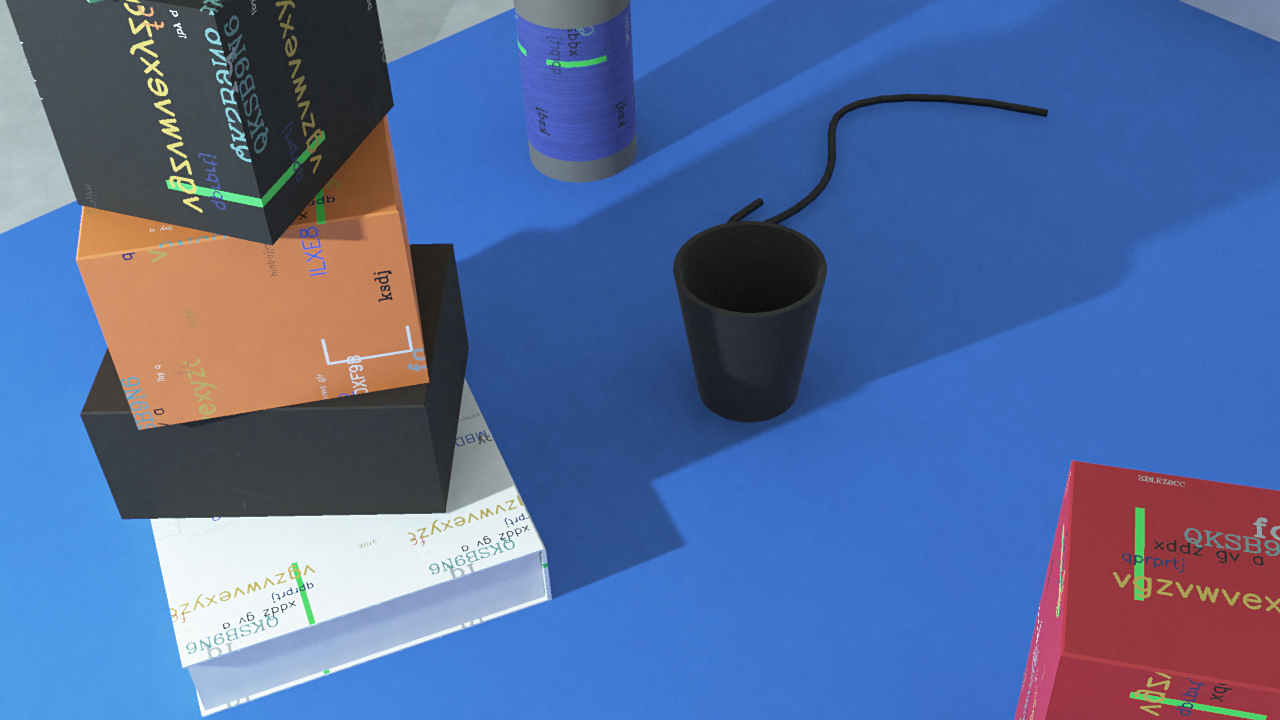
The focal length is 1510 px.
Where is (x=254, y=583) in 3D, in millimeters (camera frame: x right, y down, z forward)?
(-161, 93, 630)

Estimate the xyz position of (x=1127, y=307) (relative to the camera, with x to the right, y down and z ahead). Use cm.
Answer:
(25.5, -2.7, 79.0)

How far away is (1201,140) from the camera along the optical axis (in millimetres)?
900

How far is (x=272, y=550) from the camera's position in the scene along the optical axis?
643mm

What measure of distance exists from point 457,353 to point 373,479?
3.29 inches

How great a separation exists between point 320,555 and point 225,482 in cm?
5.1

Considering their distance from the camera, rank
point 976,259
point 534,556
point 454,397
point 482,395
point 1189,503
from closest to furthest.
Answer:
point 1189,503, point 534,556, point 454,397, point 482,395, point 976,259

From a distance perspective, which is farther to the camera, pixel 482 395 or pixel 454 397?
pixel 482 395

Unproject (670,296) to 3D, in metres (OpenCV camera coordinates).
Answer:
(0.016, -0.034, 0.811)

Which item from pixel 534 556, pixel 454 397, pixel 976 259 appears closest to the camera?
pixel 534 556

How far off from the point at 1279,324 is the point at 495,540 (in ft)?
1.389

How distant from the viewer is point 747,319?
68.0 cm

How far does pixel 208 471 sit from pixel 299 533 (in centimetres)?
4.7

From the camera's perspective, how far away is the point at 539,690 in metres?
0.626

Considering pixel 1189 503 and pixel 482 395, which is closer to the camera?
pixel 1189 503

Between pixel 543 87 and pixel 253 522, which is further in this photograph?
pixel 543 87

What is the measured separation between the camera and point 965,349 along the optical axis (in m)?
0.771

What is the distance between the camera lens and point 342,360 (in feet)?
1.978

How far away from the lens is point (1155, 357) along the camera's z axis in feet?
2.497

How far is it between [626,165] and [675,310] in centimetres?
13.5

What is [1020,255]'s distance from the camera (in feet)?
2.709

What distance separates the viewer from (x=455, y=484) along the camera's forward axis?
66.7 cm

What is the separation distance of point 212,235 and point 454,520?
0.169 metres
